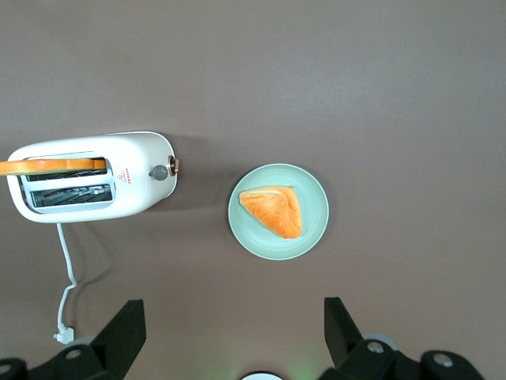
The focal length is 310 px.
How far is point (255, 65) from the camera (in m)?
0.577
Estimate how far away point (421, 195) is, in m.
0.619
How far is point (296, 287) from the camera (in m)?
0.665
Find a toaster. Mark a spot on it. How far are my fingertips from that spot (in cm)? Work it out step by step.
Where the fingertips would meet: pixel (237, 295), depth ≈ 15.5 cm
Toaster: pixel (137, 177), depth ≈ 45.9 cm
Forward = object depth - fingertip depth = 45.9 - 15.5 = 30.4 cm
Right of the fingertips ≈ -16.9 cm
Down from the fingertips ≈ -7.3 cm
Total distance = √(forward² + right² + down²) = √(30.4² + (-16.9)² + (-7.3)²) = 35.5 cm
